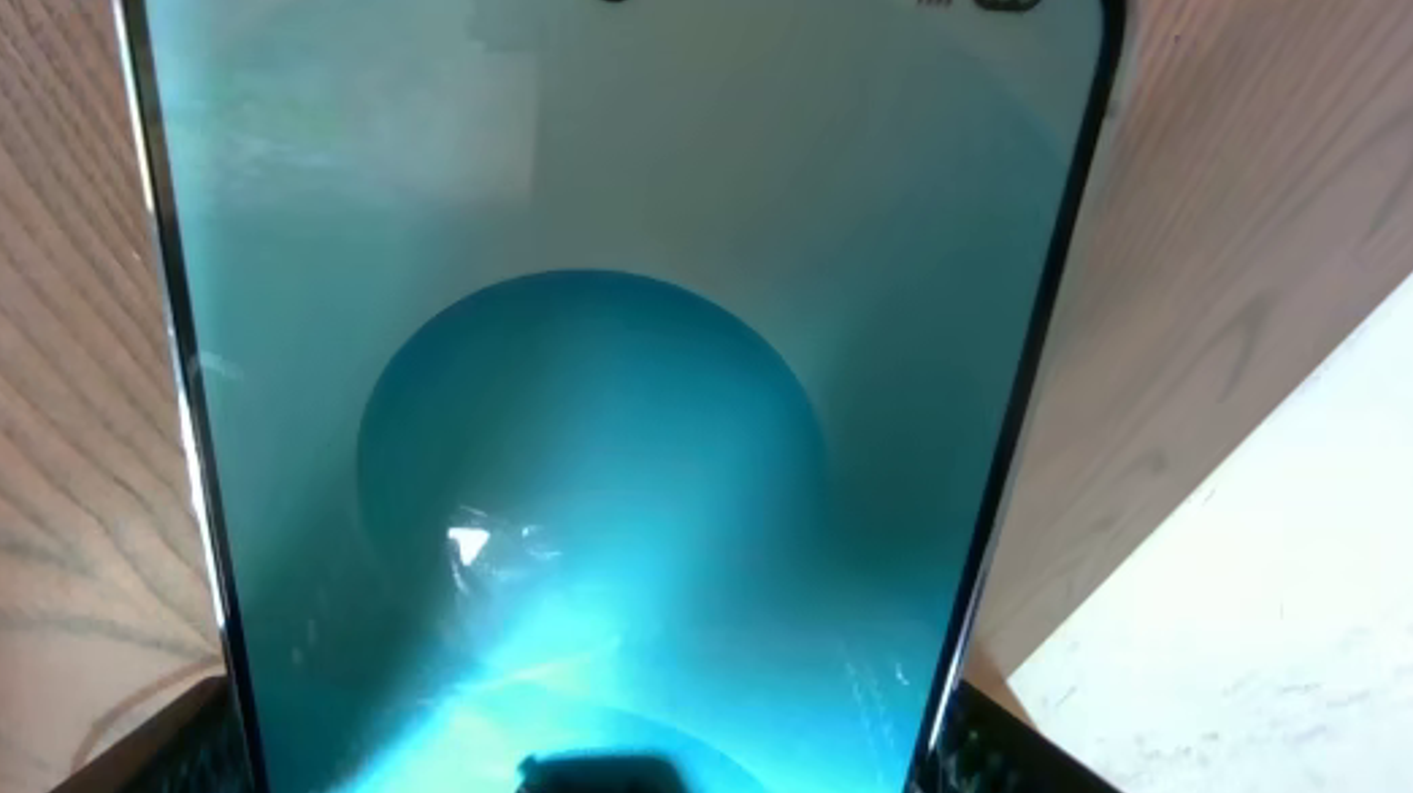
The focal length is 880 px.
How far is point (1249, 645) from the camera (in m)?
0.60
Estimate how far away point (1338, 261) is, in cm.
35.7
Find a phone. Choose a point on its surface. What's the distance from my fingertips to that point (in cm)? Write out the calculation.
Where the fingertips would meet: at (588, 727), depth ≈ 9.5 cm
Phone: at (618, 188), depth ≈ 6.2 cm
Ahead = object depth - fingertip depth = 6.2 - 9.5 = -3.3 cm
Right of the fingertips ≈ 0.2 cm
Down from the fingertips ≈ -5.0 cm
Total distance = sqrt(ahead^2 + right^2 + down^2) = sqrt((-3.3)^2 + 0.2^2 + (-5.0)^2) = 6.0 cm
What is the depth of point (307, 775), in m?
0.09
